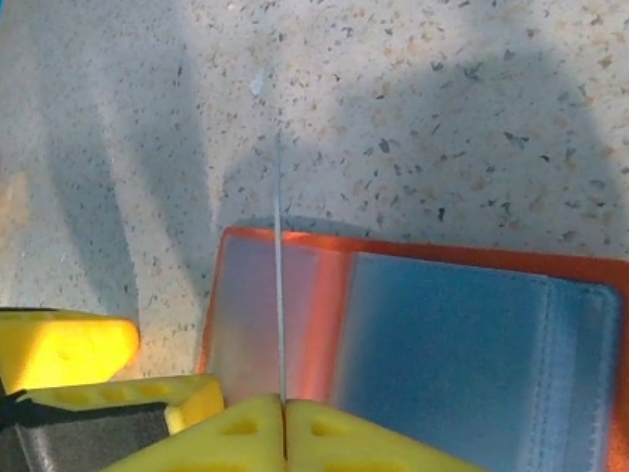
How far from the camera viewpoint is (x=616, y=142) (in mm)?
126

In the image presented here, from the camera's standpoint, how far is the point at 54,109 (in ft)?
1.26

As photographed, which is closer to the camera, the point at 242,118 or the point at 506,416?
the point at 506,416

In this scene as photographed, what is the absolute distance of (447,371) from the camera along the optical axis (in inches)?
5.40

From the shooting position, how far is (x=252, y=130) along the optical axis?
21.9cm

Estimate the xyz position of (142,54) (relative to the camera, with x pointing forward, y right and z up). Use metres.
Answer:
(0.299, -0.091, 0.096)

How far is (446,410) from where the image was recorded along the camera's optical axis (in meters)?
0.14

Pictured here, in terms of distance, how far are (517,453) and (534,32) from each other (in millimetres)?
97

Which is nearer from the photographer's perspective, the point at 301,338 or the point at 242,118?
the point at 301,338

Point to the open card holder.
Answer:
(471, 358)

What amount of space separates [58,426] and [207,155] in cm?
12.9

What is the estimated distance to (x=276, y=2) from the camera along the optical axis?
0.22m

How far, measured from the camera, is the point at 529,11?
0.14 meters

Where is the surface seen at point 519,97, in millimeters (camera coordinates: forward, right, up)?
(143, 50, 34)

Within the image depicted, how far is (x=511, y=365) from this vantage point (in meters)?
0.13

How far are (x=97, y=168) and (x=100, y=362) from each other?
121 mm

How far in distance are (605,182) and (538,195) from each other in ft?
0.05

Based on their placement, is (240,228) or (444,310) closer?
(444,310)
